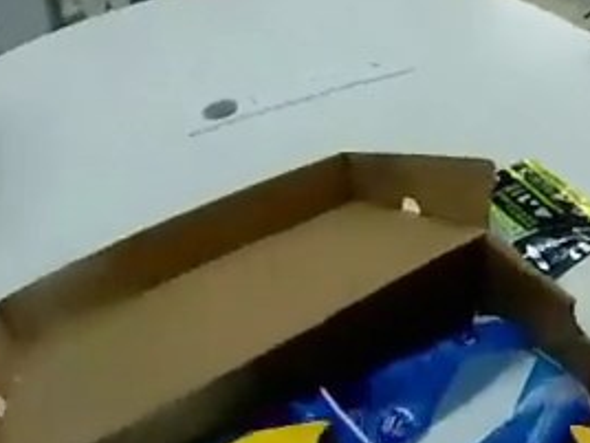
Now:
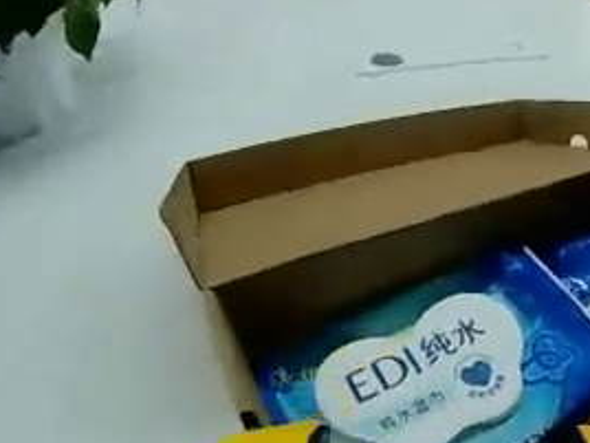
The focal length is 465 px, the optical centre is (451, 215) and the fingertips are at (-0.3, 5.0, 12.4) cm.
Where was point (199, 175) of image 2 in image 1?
[11, 310]
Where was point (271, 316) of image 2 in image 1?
out of view
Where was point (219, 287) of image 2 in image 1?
out of view
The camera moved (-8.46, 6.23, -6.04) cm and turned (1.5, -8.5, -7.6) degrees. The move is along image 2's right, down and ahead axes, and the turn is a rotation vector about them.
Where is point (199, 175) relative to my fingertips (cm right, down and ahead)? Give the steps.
In image 1: (11, 310)
Lens distortion: too large to triangulate
Depth by eye ~ 29.6 cm
Right of the camera ~ -18.0 cm
Down from the camera ~ -2.9 cm
Offset = (right, down, depth) - fingertips = (-18.0, -2.9, 29.6) - (-0.3, 5.0, 12.4) = (-17.7, -7.9, 17.2) cm
Between the fingers? no
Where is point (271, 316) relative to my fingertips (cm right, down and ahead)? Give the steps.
In image 1: out of view, so can't triangulate
Depth by eye ~ 20.5 cm
Right of the camera ~ -8.5 cm
Down from the camera ~ 4.8 cm
Offset = (right, down, depth) - fingertips = (-8.5, 4.8, 20.5) - (-0.3, 5.0, 12.4) = (-8.2, -0.2, 8.1) cm
Between the fingers? no
